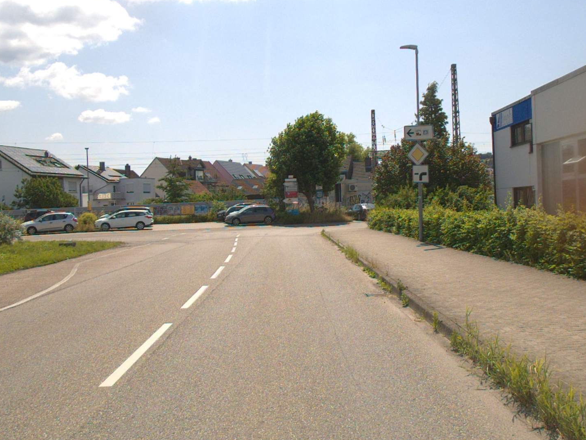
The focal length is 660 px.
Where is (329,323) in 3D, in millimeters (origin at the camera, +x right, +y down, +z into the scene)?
(488, 1317, 8860)

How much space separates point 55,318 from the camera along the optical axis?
1046 centimetres

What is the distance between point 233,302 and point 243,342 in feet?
10.7

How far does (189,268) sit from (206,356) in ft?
36.5

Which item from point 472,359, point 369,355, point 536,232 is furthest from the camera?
point 536,232

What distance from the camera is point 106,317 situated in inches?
397

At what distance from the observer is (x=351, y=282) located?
13.5 m

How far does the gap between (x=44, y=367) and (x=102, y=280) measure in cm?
963

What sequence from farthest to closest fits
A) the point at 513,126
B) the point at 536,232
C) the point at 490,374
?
the point at 513,126, the point at 536,232, the point at 490,374

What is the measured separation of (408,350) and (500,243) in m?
8.75

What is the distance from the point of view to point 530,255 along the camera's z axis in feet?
43.5

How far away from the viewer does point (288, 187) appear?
55790 mm

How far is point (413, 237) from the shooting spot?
24.5m

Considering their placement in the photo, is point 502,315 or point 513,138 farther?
point 513,138

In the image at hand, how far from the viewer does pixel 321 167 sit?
54.9 meters

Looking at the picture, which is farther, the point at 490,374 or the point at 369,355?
the point at 369,355

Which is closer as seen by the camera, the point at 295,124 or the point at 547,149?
the point at 547,149

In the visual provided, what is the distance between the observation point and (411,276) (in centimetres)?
1278

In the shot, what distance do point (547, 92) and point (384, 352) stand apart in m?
13.9

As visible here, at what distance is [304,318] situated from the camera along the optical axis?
922 centimetres

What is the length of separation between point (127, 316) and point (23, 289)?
6457 millimetres

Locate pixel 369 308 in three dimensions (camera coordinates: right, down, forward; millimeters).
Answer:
(1157, 1275, 9983)

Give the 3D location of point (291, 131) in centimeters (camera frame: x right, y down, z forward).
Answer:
(-10, -716, 5562)
